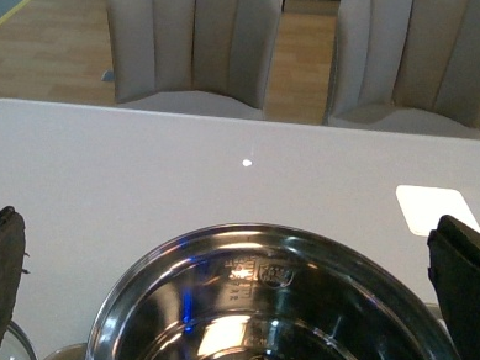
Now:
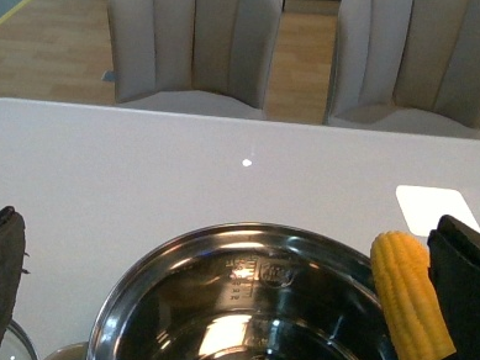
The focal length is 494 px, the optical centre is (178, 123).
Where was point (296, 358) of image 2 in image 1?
[295, 358]
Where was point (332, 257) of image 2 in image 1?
[331, 257]
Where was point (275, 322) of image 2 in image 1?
[274, 322]
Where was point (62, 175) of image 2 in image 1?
[61, 176]
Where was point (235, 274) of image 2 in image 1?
[234, 274]
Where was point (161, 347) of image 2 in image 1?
[159, 347]
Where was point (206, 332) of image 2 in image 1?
[205, 332]
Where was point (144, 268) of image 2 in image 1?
[143, 268]
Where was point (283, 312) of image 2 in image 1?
[281, 312]
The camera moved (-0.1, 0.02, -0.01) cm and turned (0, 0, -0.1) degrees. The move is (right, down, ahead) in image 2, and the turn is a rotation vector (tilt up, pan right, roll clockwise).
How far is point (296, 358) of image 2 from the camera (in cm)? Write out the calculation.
In image 1: (295, 358)
Lens distortion: small
With the camera's turn undone = (295, 358) rotated by (0, 0, 0.1) degrees = (295, 358)
Shift in x = 295 − 296 = -1 px, too small to triangulate
Depth by eye ≈ 39.2 cm
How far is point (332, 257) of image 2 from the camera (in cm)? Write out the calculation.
In image 1: (331, 257)
Lens distortion: small
With the camera's turn undone = (331, 257) rotated by (0, 0, 0.1) degrees = (331, 257)
Shift in x = 331 − 332 = -1 px, too small to triangulate
Depth by eye ≈ 38.1 cm
